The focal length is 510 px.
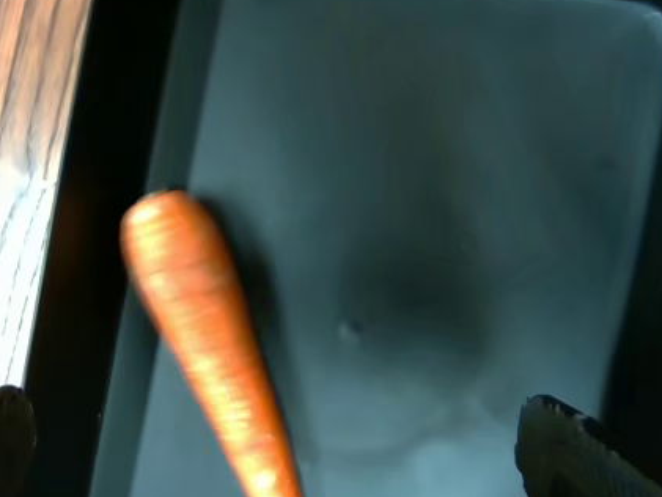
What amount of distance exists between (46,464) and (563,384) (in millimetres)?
173

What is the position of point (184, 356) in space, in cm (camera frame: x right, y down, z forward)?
(-4.8, 3.5, 16.3)

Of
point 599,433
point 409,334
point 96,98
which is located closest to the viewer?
point 599,433

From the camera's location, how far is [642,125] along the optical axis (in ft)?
0.57

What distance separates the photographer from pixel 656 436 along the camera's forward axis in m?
0.16

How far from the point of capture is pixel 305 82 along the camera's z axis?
178 mm

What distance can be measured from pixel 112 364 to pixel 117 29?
117 mm

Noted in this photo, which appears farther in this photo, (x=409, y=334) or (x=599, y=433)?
(x=409, y=334)

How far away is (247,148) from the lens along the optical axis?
0.18 metres

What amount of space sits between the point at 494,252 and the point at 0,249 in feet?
0.59

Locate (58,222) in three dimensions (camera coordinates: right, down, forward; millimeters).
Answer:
(-85, -8, 151)

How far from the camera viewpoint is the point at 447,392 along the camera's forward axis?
17.6 cm

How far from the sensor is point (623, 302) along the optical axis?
17.3cm

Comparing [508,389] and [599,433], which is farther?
[508,389]

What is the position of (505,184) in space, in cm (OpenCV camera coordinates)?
(5.7, -2.1, 17.5)

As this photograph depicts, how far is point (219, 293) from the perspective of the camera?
6.48 inches

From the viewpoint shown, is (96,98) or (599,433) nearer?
(599,433)

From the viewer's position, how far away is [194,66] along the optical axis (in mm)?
180

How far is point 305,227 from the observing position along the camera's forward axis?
7.03 inches

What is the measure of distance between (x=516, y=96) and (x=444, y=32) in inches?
1.29

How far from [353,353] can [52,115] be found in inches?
5.54

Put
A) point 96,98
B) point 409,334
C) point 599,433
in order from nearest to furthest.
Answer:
point 599,433
point 96,98
point 409,334

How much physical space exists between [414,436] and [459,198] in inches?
3.20
